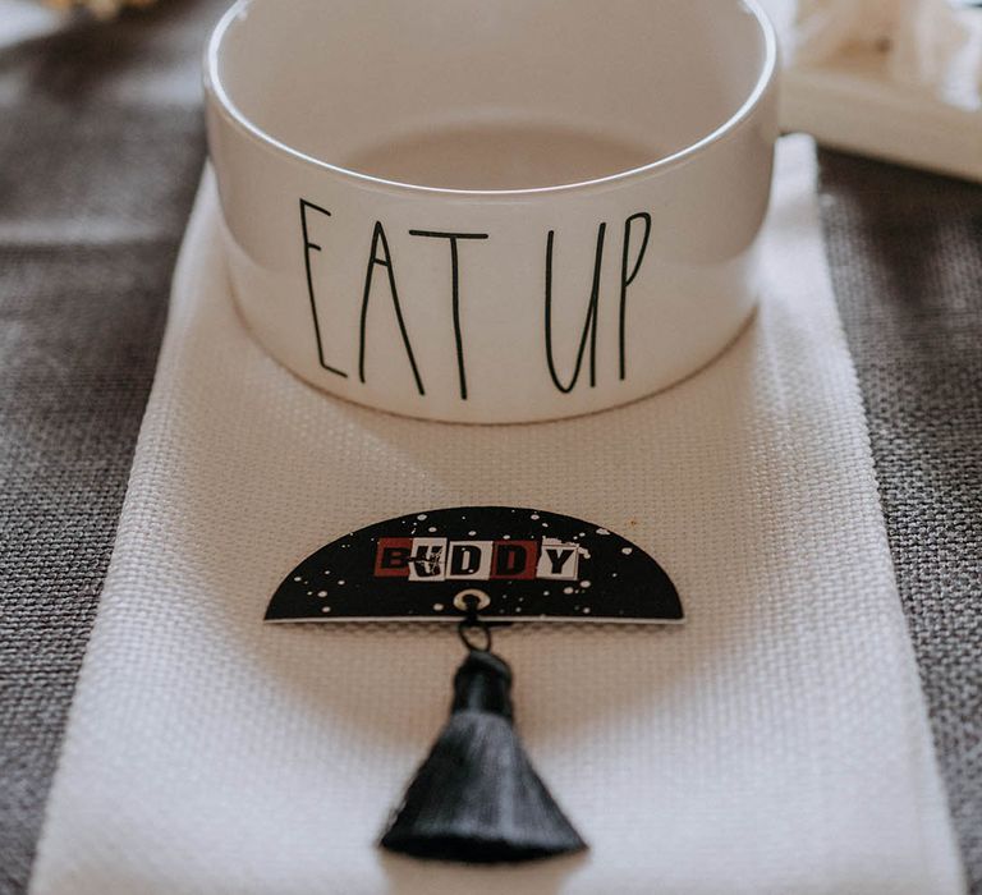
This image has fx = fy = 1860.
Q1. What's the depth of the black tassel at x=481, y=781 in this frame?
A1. 15.5 inches

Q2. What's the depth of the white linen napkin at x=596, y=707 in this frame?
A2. 16.4 inches

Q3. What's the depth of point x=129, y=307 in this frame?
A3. 21.8 inches

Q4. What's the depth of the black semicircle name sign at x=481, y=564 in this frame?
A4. 17.6 inches

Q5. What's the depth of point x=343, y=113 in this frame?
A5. 22.0 inches

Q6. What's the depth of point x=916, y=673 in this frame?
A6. 16.7 inches

